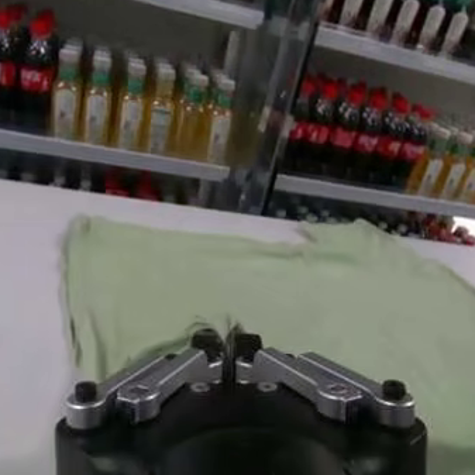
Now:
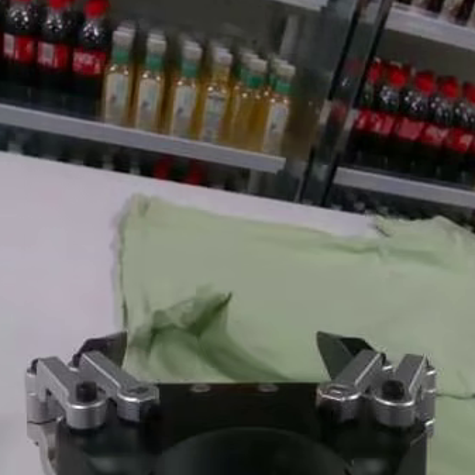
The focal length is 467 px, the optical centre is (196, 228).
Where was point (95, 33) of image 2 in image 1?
[41, 50]
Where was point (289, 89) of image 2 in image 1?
[231, 102]
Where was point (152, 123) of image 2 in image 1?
[101, 137]
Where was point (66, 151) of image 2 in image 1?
[17, 165]
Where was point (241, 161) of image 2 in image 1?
[189, 171]
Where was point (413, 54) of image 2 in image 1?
[345, 68]
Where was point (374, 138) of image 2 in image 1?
[311, 147]
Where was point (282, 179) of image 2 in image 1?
[227, 187]
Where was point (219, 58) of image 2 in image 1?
[162, 74]
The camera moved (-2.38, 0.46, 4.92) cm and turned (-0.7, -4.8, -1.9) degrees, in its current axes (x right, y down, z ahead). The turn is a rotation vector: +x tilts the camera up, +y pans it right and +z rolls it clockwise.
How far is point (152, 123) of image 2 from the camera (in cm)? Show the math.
Same point in image 1: (101, 137)
Lens distortion: small
Without the rotation = (101, 137) rotated by (0.7, 4.8, 1.9) degrees = (144, 130)
Parallax in x = 144 − 152 = -8 px, too small to triangulate
Depth by eye ≈ 102.5 cm
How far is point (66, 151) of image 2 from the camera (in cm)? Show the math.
Same point in image 1: (17, 165)
Lens distortion: small
Without the rotation = (17, 165) rotated by (0.7, 4.8, 1.9) degrees = (62, 156)
Parallax in y = 156 − 151 = 5 px, too small to triangulate
Depth by eye ≈ 120.0 cm
